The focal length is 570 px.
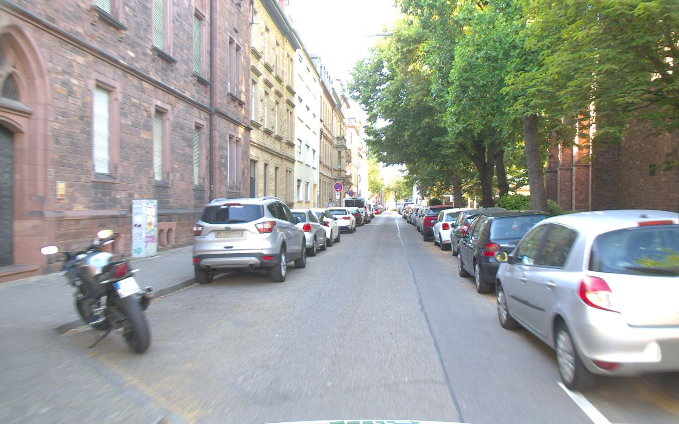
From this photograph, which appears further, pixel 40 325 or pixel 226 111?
pixel 226 111

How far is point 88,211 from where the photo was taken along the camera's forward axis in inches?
492

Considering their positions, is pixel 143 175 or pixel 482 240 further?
pixel 143 175

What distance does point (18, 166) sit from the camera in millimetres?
10817

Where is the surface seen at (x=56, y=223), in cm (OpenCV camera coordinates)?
(-565, 28, 1115)

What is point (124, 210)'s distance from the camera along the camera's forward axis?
14157 mm

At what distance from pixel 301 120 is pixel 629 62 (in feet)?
100

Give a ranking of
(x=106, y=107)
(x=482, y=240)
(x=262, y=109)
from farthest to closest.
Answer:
(x=262, y=109)
(x=106, y=107)
(x=482, y=240)

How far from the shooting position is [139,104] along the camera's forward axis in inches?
592

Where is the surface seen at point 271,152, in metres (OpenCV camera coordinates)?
(-4.01, -2.91, 30.91)

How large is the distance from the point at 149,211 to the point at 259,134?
14.1 meters

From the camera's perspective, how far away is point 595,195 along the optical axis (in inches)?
1322

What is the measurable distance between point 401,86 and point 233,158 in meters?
13.7

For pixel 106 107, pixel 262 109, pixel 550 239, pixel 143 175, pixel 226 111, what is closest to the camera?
pixel 550 239

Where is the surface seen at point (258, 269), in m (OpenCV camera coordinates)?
(-1.77, 1.18, 11.69)

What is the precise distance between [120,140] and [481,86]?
10.8 metres

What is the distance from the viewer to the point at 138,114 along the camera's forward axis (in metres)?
14.9

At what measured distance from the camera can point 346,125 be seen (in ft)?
262

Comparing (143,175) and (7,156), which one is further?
(143,175)

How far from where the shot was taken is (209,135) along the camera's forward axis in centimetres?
2074

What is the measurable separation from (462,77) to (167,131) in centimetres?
920

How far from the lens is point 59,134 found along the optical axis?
11447mm

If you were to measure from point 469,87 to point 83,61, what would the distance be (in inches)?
441
